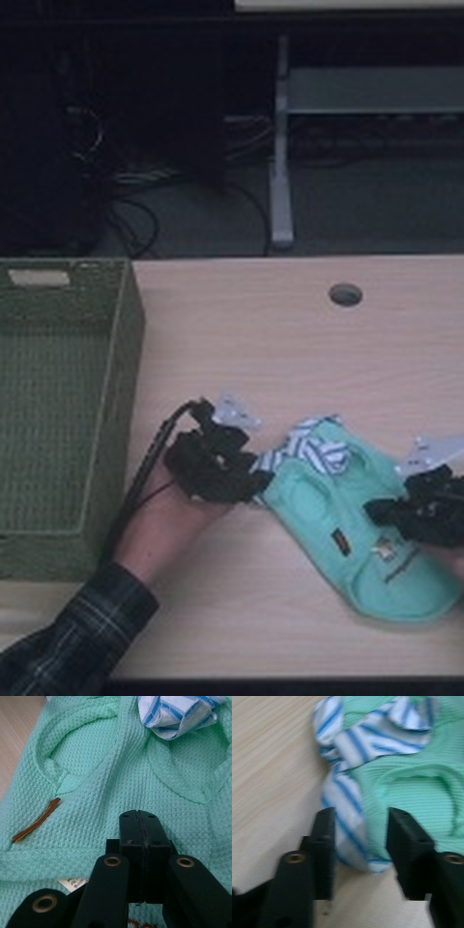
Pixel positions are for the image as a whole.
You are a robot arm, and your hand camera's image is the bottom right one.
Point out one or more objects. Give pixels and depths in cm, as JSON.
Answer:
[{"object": "striped hem", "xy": [351, 827], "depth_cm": 11.1}]

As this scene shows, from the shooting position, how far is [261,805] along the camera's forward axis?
141mm

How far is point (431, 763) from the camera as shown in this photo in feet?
0.49

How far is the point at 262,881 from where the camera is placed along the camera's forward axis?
123 millimetres

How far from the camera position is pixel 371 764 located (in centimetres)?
14.4

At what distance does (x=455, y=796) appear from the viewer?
0.497ft

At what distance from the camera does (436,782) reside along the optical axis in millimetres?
156

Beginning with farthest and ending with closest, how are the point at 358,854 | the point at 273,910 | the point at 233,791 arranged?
the point at 233,791, the point at 358,854, the point at 273,910

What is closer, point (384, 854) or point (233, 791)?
point (384, 854)

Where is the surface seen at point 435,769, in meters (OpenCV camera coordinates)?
(0.062, -0.031, 0.150)

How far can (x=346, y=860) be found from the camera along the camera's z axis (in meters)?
0.13

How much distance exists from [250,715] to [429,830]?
16.6 centimetres

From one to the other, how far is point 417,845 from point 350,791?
0.06m

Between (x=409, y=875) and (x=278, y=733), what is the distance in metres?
0.15

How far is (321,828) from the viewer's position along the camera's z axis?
3.26 inches

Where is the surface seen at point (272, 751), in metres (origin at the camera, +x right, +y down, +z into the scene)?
(-0.058, -0.046, 0.158)

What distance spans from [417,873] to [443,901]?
0.53 inches

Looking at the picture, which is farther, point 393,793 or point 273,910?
point 393,793
